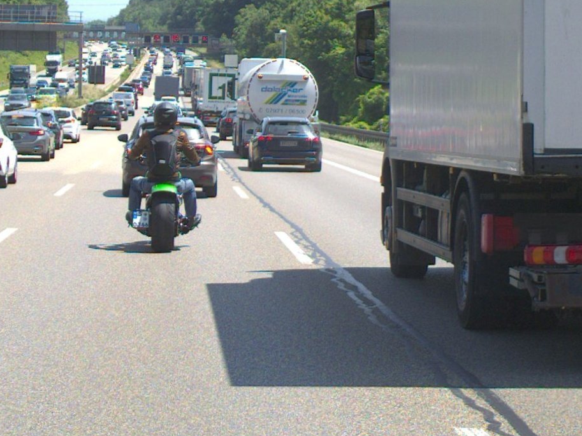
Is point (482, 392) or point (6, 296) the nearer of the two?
point (482, 392)

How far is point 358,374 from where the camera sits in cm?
1297

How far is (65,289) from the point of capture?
18698mm

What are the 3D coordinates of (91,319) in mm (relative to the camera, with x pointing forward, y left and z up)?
(16104, 1471, -748)

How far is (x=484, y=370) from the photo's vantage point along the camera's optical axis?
1330cm

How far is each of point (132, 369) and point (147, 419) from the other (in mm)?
2121

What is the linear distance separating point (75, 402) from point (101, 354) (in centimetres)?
223

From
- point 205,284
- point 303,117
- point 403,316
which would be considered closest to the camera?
point 403,316

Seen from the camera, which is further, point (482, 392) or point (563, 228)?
point (563, 228)

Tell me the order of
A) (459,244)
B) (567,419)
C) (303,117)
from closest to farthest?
(567,419) → (459,244) → (303,117)

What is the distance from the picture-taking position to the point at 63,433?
1048 centimetres

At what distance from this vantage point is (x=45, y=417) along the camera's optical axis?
10.9 meters

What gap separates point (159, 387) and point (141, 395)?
442 mm

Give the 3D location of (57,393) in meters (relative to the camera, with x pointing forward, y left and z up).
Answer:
(11.90, 1.27, -0.95)

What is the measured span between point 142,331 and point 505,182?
8.97 ft

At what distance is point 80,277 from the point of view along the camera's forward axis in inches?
796

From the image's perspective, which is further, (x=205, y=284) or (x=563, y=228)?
(x=205, y=284)

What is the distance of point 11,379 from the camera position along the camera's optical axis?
492 inches

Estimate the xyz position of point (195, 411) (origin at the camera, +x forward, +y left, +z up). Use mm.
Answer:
(11308, 493, -994)

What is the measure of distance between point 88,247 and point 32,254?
146 centimetres

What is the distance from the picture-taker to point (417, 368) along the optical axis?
13314 mm

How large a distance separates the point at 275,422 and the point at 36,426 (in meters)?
1.23

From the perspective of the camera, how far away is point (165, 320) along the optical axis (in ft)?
52.8
